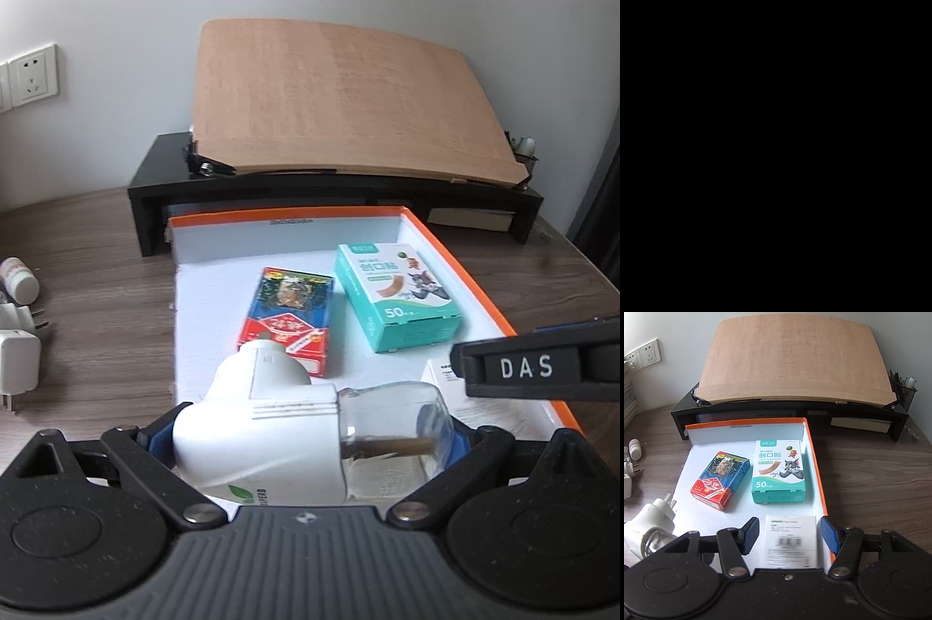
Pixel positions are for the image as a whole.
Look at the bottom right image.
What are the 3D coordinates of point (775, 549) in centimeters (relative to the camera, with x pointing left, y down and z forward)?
(0.3, 8.5, 16.7)

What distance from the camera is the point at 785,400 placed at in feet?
0.92

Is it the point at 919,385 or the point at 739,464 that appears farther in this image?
the point at 919,385

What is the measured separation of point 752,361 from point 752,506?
26.4 cm

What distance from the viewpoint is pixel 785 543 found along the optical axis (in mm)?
171

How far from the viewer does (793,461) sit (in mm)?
245

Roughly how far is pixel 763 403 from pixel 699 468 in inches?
6.13

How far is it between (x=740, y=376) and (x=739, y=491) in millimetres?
206

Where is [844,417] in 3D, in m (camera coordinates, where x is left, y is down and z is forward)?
(-0.131, -0.100, 0.326)

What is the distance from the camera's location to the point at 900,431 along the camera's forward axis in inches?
12.11

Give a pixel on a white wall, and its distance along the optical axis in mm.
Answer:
[676,371], 416 mm

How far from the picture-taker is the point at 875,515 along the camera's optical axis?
0.22 metres

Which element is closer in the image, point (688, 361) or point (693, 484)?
point (693, 484)

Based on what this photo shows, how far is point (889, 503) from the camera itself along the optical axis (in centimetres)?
22.7

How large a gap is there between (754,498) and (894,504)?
0.21 m

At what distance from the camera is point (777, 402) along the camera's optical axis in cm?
28.2

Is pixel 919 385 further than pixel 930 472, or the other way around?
pixel 919 385

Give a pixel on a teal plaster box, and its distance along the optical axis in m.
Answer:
[779,470], 0.233 m

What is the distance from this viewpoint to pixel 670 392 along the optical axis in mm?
465
